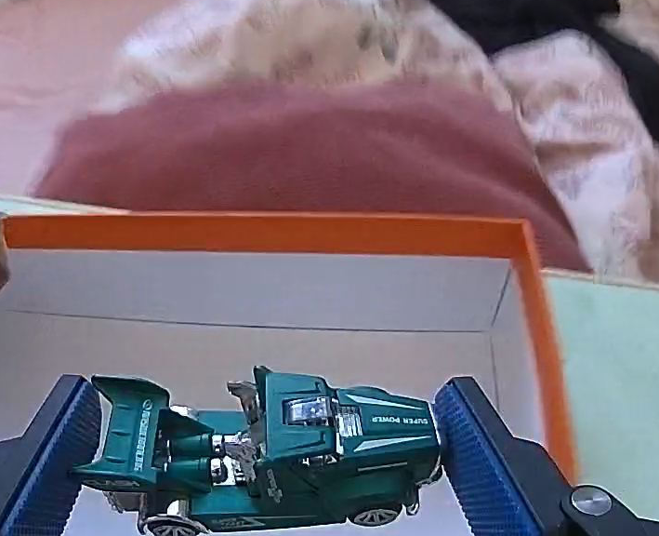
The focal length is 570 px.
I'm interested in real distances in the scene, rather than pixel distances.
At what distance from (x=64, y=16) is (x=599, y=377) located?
3.174 ft

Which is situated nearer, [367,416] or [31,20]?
[367,416]

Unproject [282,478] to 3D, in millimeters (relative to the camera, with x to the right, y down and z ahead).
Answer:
(-7, 36, 92)

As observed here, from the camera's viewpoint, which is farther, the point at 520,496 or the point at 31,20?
the point at 31,20

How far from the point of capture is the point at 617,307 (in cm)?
24.1

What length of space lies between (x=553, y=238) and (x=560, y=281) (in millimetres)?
27

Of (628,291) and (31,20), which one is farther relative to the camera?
(31,20)

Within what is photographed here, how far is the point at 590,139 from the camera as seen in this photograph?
432mm

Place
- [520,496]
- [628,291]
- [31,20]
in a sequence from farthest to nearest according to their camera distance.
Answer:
1. [31,20]
2. [628,291]
3. [520,496]

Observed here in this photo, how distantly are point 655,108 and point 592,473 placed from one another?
0.502m

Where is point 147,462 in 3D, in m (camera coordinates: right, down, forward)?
(-0.030, 0.033, 0.089)

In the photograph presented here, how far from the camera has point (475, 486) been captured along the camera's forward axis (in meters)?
0.089

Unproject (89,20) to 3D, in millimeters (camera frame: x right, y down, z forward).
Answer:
(-388, -411, 824)

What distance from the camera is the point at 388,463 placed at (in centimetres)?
9.5

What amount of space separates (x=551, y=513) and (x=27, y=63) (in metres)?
0.867

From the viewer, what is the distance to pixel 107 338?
0.206 meters

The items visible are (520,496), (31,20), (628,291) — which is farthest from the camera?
(31,20)

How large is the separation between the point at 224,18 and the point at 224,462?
1.445 feet

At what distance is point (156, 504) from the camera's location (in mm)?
91

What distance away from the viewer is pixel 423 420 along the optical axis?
100 mm

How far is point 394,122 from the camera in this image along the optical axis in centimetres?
29.3

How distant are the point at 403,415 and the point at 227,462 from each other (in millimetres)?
32

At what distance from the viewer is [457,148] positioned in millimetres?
287
